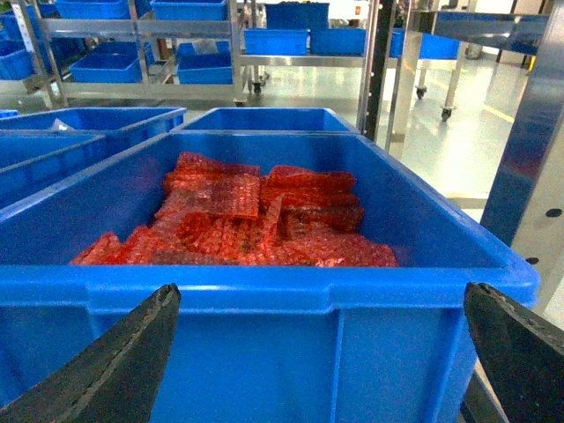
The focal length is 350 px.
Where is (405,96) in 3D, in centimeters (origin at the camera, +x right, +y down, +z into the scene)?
(28.2, -29.7, 85.0)

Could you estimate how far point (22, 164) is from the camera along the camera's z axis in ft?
1.357

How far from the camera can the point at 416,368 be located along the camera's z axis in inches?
8.53

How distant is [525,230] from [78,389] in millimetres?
341

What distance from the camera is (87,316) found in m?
0.200

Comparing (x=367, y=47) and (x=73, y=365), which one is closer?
(x=73, y=365)

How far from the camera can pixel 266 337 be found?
8.12 inches

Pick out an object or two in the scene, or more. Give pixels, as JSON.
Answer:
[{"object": "shiny floor", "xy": [336, 87]}]

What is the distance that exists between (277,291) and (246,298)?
0.016 meters

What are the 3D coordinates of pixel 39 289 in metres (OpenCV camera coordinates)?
(-0.128, 0.036, 0.181)

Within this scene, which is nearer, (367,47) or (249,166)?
(249,166)

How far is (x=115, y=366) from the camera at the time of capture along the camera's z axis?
0.069m

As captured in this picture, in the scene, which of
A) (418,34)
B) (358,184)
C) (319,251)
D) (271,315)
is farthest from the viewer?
(418,34)

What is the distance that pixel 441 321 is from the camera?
0.201 metres

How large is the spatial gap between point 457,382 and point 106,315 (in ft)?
0.693

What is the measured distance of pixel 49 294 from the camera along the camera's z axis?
0.597ft

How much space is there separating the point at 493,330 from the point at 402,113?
2.826 feet

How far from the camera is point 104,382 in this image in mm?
66
